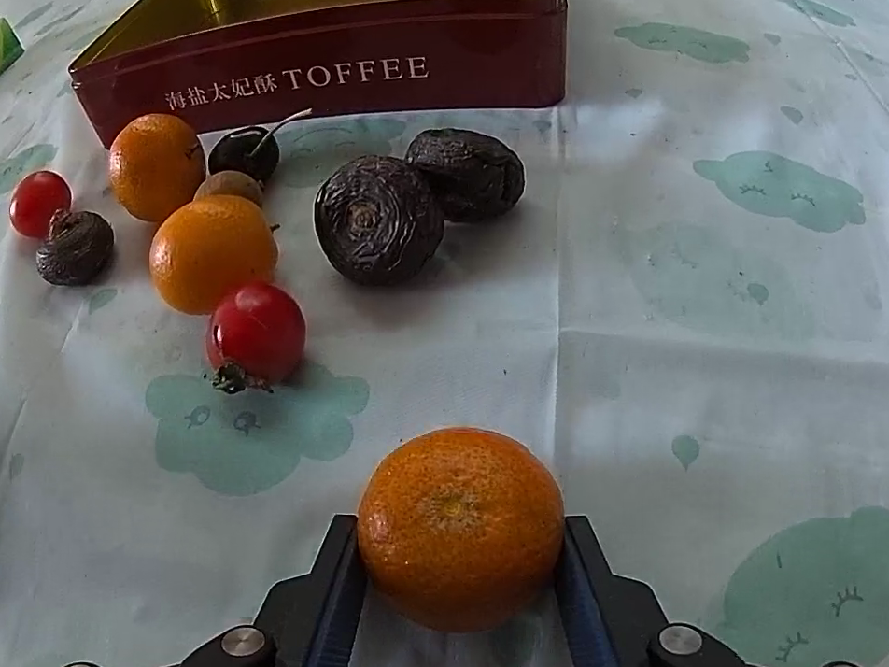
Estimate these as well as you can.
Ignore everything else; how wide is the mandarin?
About 4 cm
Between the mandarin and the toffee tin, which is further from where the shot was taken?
The toffee tin
